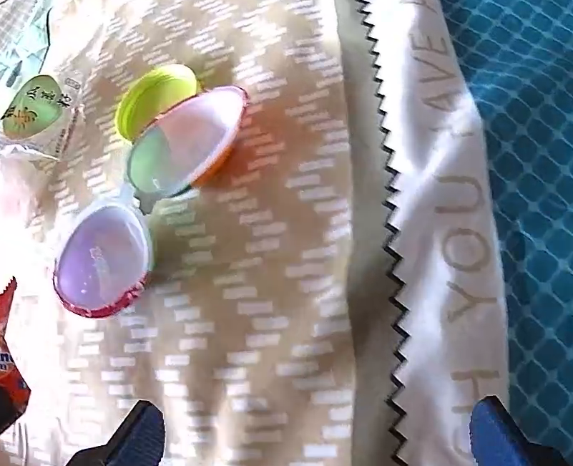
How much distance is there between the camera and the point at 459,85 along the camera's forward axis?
180 mm

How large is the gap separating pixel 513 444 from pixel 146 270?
15.9cm

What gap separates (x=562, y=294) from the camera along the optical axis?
13.6 centimetres

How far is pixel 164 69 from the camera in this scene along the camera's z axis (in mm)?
253

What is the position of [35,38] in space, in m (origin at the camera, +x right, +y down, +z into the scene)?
(-0.256, -0.205, 0.364)

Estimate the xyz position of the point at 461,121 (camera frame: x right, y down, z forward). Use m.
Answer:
(0.069, -0.047, 0.165)

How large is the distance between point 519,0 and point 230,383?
0.773 ft

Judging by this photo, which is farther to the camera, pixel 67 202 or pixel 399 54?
pixel 67 202

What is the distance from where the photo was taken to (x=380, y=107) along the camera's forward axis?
7.37 inches

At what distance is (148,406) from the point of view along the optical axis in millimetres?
104

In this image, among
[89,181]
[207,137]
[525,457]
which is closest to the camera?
[525,457]

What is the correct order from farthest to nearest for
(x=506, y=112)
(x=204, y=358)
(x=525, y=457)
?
(x=204, y=358) > (x=506, y=112) > (x=525, y=457)

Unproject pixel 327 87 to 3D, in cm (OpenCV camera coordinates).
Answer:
(1.9, -7.3, 21.1)

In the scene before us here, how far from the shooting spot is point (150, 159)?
0.213 m

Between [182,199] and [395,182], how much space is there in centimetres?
10.8

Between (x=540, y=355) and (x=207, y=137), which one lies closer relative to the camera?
(x=540, y=355)

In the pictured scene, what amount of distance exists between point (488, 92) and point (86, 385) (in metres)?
0.240

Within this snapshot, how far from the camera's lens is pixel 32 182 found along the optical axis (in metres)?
0.269

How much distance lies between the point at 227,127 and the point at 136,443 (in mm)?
146

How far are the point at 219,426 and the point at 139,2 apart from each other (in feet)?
1.067

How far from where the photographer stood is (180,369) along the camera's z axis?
0.189 meters

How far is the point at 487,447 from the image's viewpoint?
0.092 m
